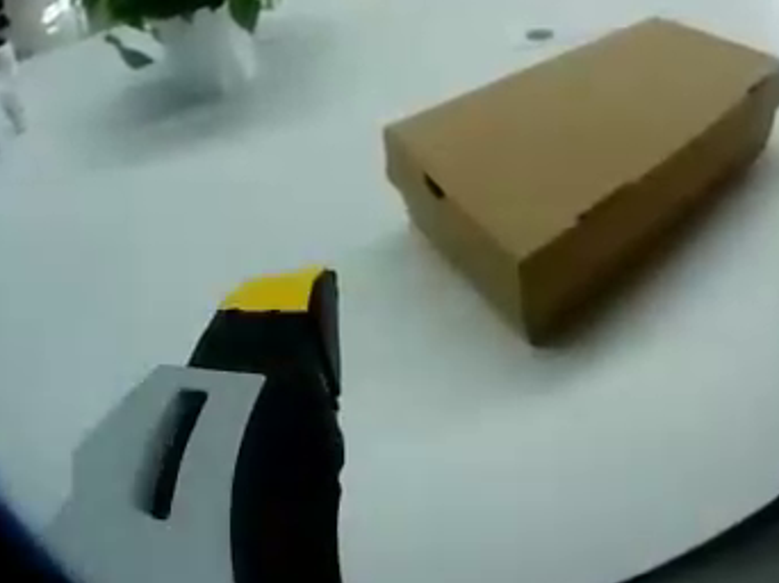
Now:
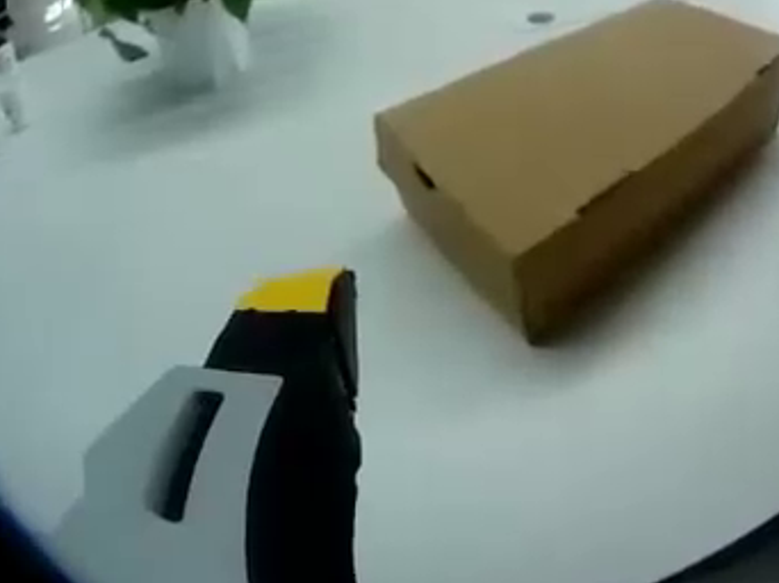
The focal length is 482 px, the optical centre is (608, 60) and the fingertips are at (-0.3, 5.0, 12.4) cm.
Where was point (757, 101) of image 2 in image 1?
[748, 117]
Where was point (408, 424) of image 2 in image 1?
[409, 424]
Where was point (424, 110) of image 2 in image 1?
[431, 123]
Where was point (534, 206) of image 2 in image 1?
[537, 214]
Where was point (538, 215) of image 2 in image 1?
[541, 223]
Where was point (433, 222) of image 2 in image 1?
[439, 229]
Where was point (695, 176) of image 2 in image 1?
[689, 187]
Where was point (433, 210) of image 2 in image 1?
[440, 218]
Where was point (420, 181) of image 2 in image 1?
[429, 190]
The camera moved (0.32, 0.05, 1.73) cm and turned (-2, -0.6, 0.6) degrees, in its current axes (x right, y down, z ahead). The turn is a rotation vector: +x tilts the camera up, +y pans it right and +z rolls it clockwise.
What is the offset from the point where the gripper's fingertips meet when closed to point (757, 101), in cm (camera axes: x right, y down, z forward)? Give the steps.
In image 1: (748, 117)
Lens distortion: small
Corrected for the turn = (748, 117) rotated by (2, 0.6, -0.6) degrees = (753, 99)
Shift in x = 753 - 757 = -4 px, too small to triangulate
Depth by eye ≈ 35.2 cm
Right of the camera ≈ 11.3 cm
Down from the camera ≈ 3.1 cm
From the fingertips = (right, down, depth) - fingertips = (11.3, 3.1, 35.2) - (-0.3, 5.0, 12.4) = (11.6, -1.9, 22.8) cm
Would closing now pinch that exact spot? no
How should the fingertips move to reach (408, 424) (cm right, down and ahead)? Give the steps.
In image 1: (409, 424)
Lens distortion: too large to triangulate
Depth by eye ≈ 18.6 cm
Right of the camera ≈ -10.7 cm
Down from the camera ≈ 19.5 cm
From the fingertips = (right, down, depth) - fingertips = (-10.7, 19.5, 18.6) - (-0.3, 5.0, 12.4) = (-10.4, 14.5, 6.2) cm
Would closing now pinch that exact spot? no
